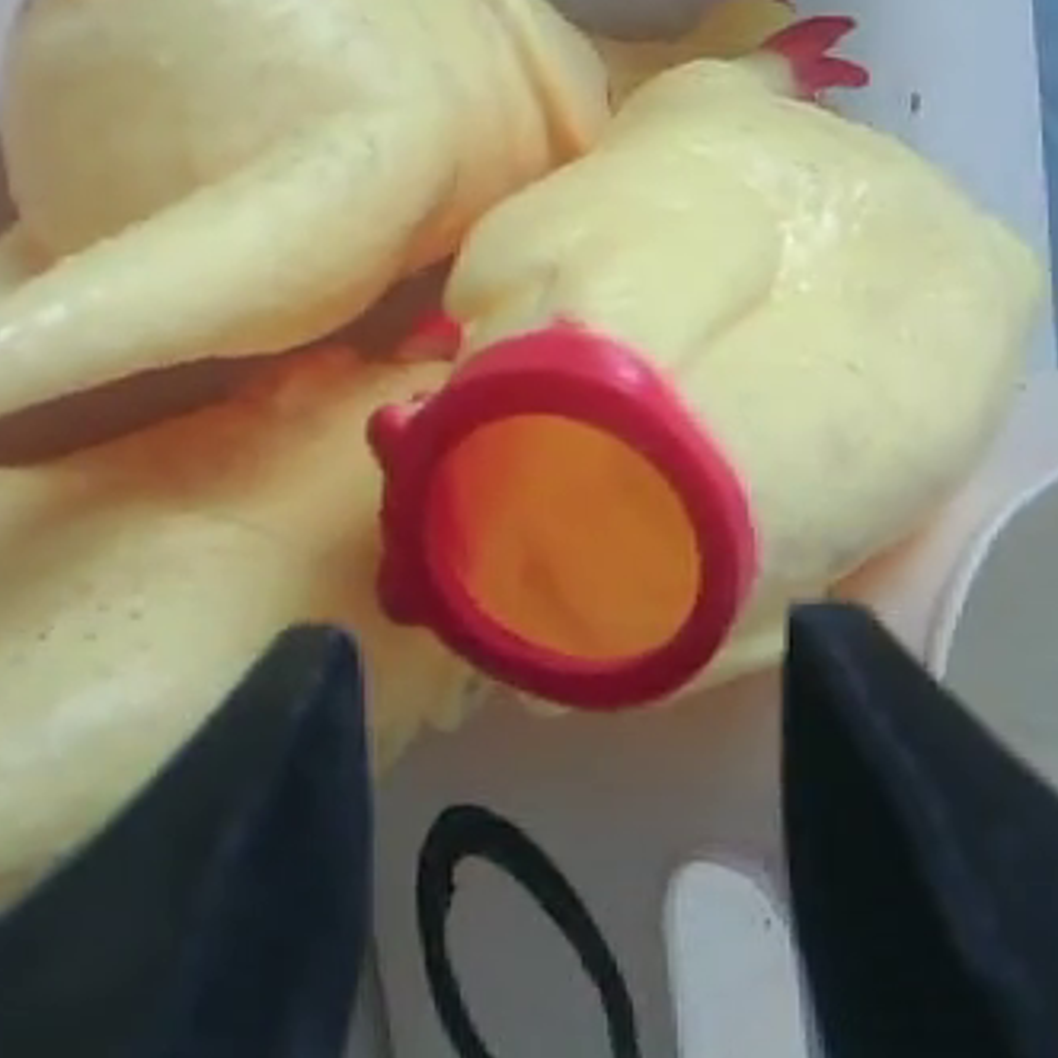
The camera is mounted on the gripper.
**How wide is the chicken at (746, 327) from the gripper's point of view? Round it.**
Approx. 7 centimeters

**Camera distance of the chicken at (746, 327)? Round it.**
Approx. 21 centimeters

